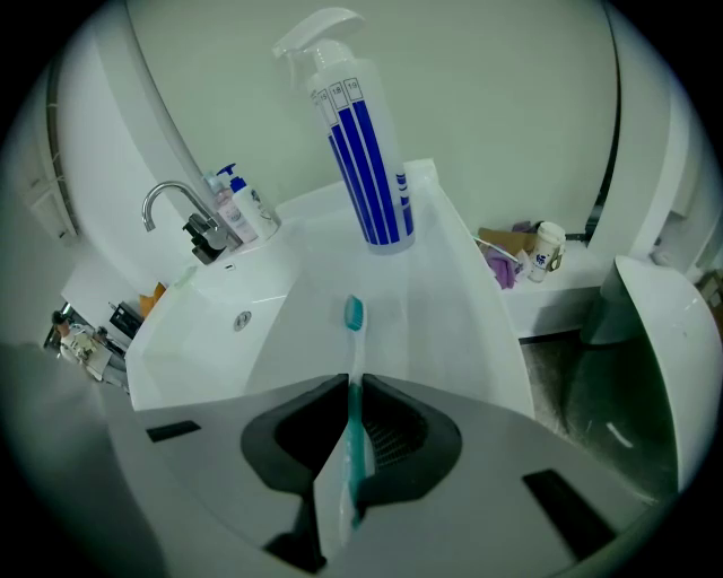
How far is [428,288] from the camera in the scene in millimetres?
134

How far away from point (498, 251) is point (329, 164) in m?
0.605

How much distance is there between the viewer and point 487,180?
1.276 ft

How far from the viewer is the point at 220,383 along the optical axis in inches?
12.55

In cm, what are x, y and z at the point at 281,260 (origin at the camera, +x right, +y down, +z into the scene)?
(-16.8, -7.0, 35.9)

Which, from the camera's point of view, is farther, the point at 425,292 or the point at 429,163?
the point at 429,163

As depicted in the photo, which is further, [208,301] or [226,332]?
[208,301]

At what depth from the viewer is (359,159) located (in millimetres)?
117

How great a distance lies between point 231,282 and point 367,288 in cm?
46.6

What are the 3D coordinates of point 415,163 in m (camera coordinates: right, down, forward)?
(0.102, -0.226, 0.250)

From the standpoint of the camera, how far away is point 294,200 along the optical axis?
13.77 inches

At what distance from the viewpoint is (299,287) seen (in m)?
0.216

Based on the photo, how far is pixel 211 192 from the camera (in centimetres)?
28.7

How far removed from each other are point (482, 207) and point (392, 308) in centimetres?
57.6

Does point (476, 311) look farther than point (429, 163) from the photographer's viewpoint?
No

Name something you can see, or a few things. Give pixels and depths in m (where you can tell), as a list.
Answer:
- blue-striped spray bottle (365, 157): 0.115 m
- white sink (282, 304)

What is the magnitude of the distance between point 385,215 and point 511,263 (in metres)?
0.540

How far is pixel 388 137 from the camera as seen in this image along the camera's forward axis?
0.105 m
